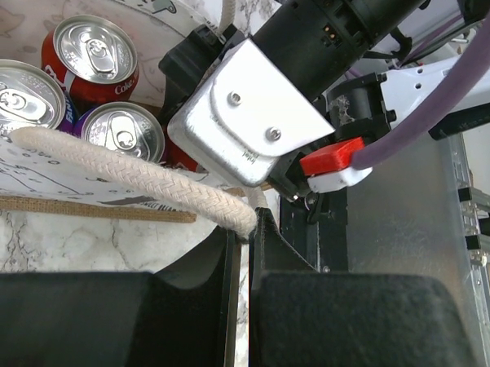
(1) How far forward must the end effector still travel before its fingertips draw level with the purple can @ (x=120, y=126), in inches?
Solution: approx. 3.4 in
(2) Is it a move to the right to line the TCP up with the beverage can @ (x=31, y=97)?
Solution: no
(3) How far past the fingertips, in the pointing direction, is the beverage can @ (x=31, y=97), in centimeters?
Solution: approx. 8.1 cm
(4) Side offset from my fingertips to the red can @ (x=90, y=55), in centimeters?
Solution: 11.3 cm left
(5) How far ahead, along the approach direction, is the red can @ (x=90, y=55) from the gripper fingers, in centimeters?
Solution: approx. 12.6 cm
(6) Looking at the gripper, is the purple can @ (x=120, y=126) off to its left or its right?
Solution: left
